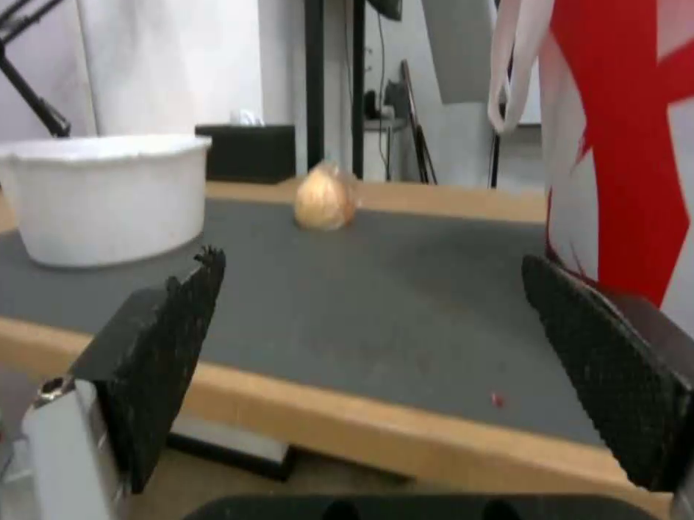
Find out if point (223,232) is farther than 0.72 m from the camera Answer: Nope
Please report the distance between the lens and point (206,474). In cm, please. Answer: 120 cm
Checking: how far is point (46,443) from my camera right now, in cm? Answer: 6 cm
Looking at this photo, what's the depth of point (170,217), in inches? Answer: 16 in
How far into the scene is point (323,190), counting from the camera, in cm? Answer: 50 cm
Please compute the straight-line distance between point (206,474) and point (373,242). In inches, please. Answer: 41 in
